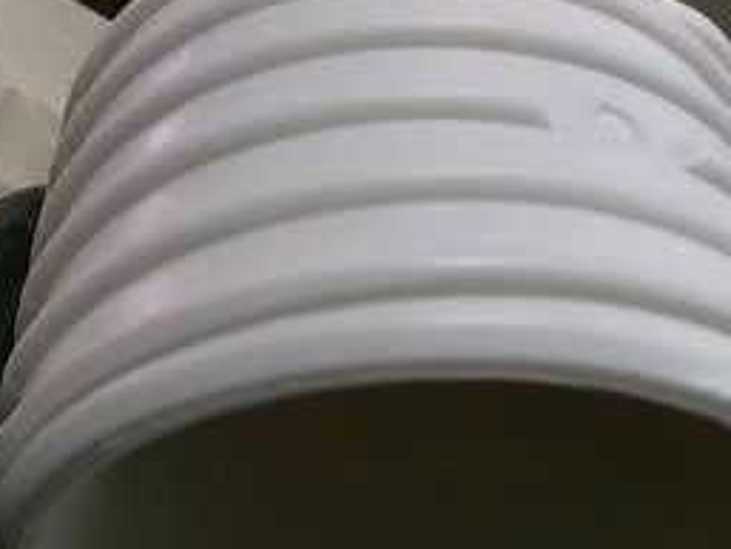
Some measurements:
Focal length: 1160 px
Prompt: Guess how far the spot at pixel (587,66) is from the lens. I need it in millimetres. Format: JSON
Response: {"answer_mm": 62}

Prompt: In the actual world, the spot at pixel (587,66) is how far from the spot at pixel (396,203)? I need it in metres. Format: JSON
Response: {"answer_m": 0.014}

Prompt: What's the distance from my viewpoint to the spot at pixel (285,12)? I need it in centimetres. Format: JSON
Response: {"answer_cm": 6.1}

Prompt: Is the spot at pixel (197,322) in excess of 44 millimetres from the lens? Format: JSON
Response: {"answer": true}

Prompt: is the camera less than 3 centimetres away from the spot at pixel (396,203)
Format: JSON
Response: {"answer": false}

